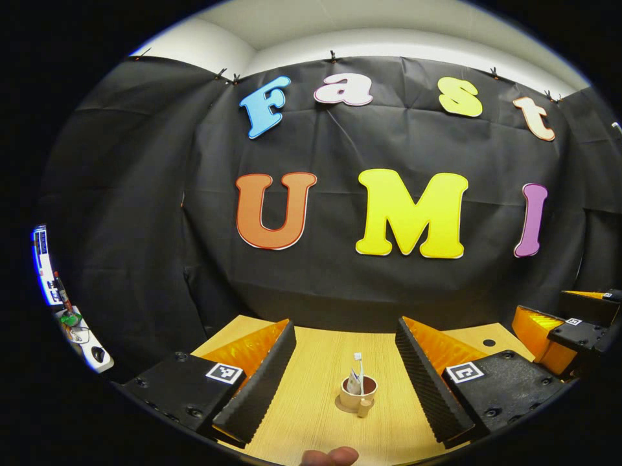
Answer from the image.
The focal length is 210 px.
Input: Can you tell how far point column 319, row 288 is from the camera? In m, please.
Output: Roughly 0.63 meters from the viewpoint.
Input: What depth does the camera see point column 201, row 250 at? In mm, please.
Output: 735 millimeters.
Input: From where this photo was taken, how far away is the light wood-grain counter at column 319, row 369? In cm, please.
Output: Depth: 47 centimeters.
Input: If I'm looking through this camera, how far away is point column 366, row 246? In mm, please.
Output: I'd estimate 580 millimeters.
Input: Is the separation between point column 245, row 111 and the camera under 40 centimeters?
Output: Nope
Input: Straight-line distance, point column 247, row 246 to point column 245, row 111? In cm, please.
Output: Looks like 58 centimeters.
